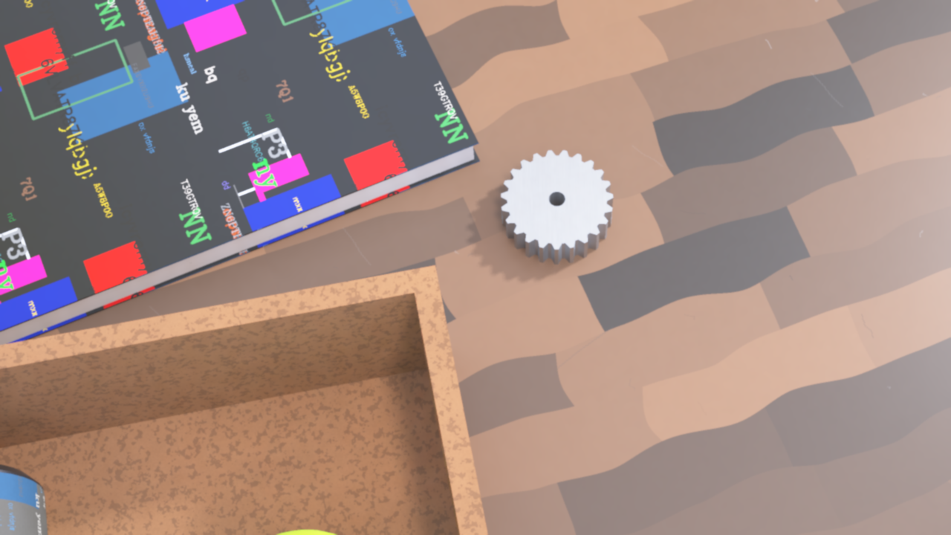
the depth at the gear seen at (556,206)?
I'd say 68.7 centimeters.
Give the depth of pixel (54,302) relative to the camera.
67.4 centimeters, roughly.
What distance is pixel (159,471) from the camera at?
65.5 centimeters from the camera.
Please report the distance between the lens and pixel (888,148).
Looks like 70.9 centimeters.
